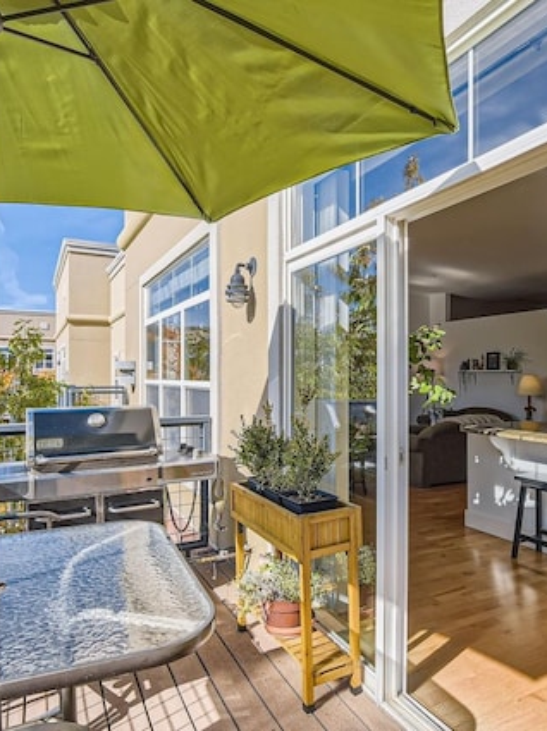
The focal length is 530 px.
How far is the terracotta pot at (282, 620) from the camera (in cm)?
277.5
